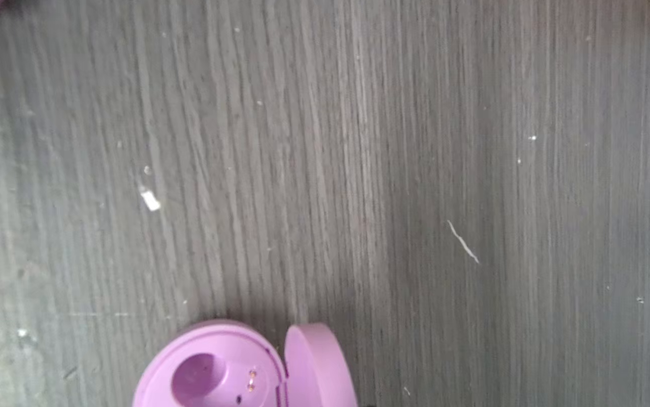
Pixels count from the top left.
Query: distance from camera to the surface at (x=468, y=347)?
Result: 140 mm
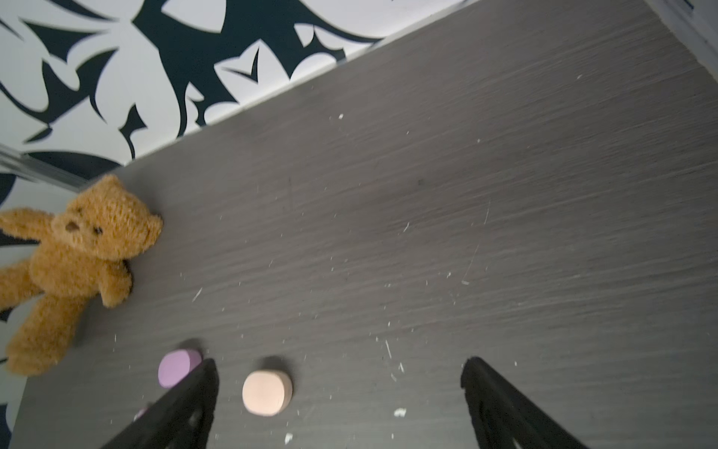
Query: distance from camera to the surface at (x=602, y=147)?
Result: 272 mm
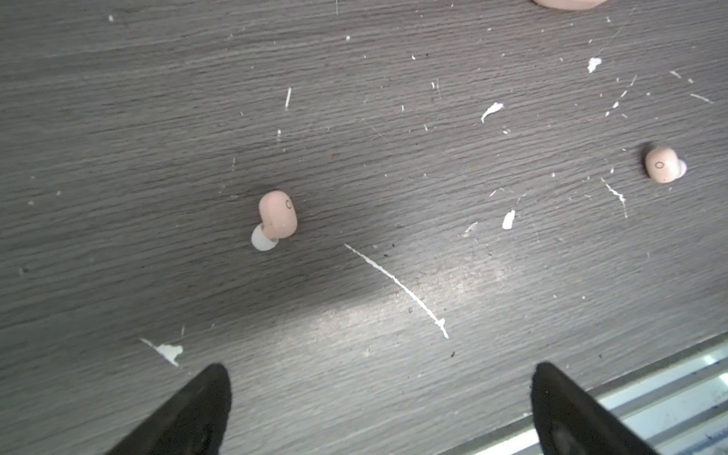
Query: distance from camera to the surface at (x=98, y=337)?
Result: 154 mm
